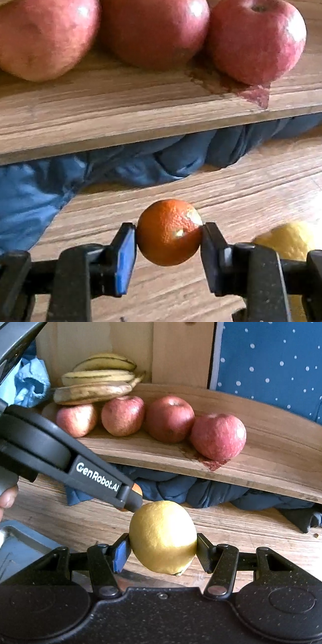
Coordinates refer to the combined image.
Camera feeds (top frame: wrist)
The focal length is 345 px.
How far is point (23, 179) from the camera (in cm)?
18.4
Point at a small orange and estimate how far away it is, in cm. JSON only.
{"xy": [168, 233], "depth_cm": 13.8}
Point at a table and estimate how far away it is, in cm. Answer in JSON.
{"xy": [281, 179], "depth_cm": 28.1}
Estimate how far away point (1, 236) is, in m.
0.186
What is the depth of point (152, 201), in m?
0.243
